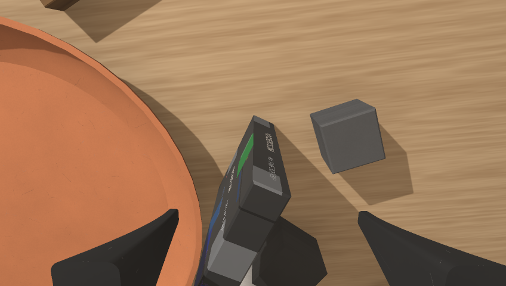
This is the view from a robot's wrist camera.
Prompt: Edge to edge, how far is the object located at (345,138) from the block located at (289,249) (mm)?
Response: 54

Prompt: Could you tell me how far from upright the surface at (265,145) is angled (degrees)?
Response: 0

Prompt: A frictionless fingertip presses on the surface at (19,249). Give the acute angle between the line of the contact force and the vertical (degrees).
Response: 0

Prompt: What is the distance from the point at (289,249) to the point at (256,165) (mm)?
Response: 93

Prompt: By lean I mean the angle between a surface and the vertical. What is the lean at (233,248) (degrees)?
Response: 90

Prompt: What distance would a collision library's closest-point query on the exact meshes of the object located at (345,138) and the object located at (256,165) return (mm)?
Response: 24

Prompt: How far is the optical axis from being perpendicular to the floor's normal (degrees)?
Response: 71

